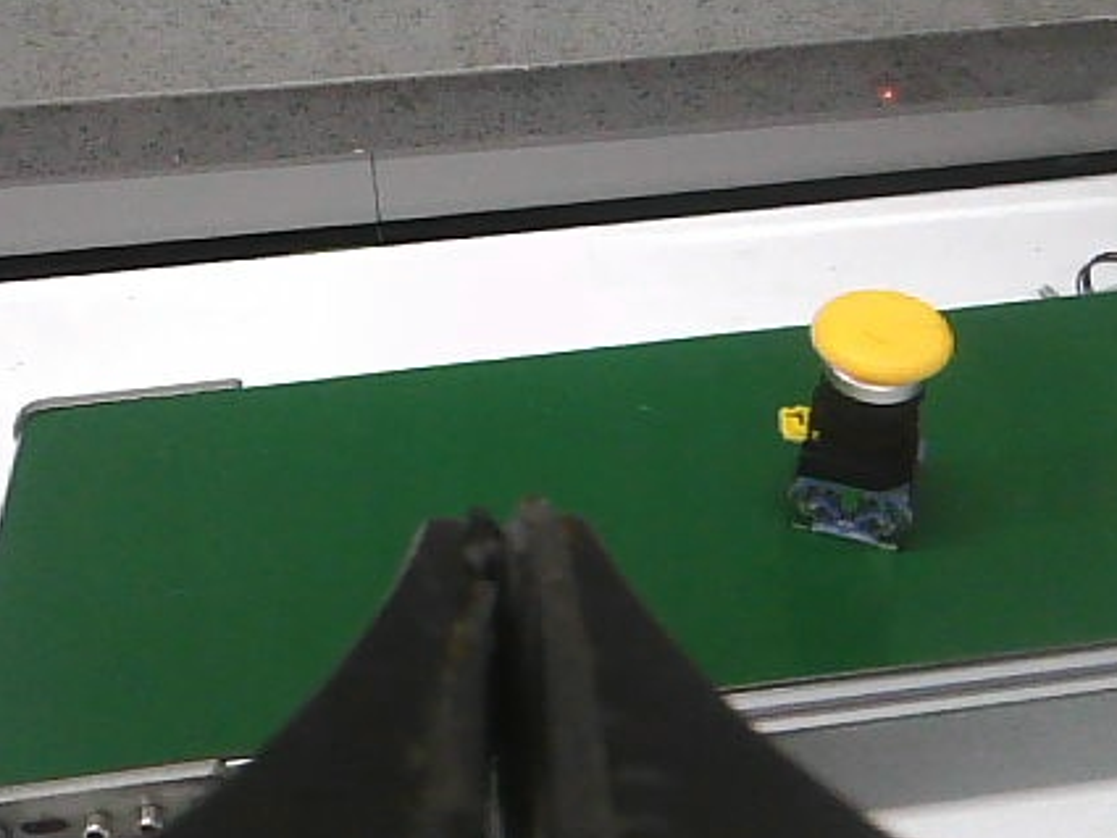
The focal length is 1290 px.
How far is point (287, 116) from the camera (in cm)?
59.1
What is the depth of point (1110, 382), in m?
0.446
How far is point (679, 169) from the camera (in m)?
0.649
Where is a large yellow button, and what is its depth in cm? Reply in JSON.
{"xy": [876, 337], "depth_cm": 37.1}
